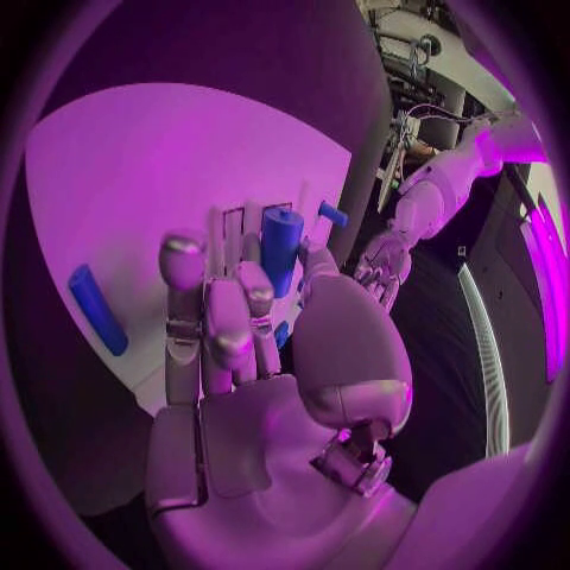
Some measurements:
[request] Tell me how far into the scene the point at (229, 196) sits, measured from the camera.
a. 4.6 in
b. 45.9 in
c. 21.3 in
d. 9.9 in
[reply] a
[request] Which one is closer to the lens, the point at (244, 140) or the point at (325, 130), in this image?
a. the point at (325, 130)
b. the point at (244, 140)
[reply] b
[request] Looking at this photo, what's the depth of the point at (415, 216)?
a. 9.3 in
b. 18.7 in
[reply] a
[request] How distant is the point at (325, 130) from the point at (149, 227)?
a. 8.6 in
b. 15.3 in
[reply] a
